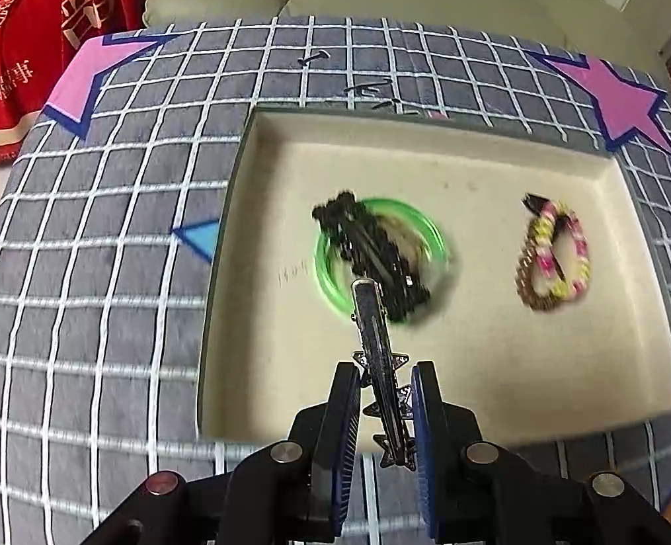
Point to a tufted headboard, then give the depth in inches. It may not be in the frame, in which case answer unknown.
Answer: unknown
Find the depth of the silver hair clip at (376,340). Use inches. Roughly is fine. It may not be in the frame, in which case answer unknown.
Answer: 5 inches
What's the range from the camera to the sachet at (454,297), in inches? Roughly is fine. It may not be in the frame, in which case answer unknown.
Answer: unknown
